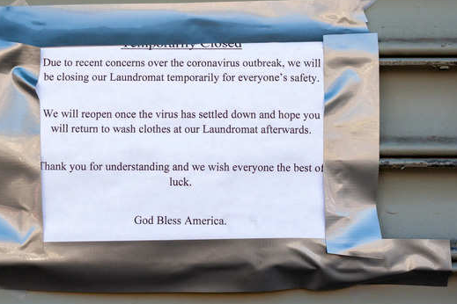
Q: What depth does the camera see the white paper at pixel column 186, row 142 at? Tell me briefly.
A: Depth: 55.7 centimetres.
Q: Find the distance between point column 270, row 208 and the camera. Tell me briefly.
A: About 55.7 centimetres from the camera.
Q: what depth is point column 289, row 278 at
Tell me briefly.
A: Looks like 56.3 centimetres.
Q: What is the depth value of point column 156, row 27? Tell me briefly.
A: 56.7 centimetres, roughly.
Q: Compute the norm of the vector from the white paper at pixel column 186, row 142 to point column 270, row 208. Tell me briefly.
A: They're about 9.0 centimetres apart.
